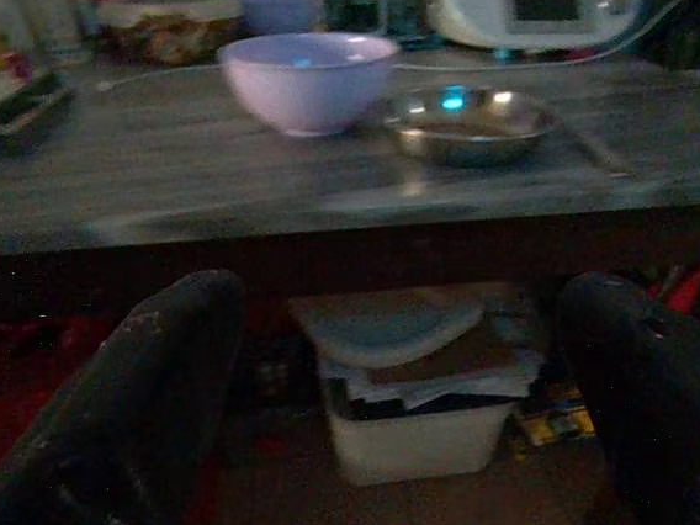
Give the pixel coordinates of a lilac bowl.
x=307, y=80

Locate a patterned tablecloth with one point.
No patterned tablecloth in view.

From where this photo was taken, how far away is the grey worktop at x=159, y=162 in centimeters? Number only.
35.9

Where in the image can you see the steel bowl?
x=468, y=122

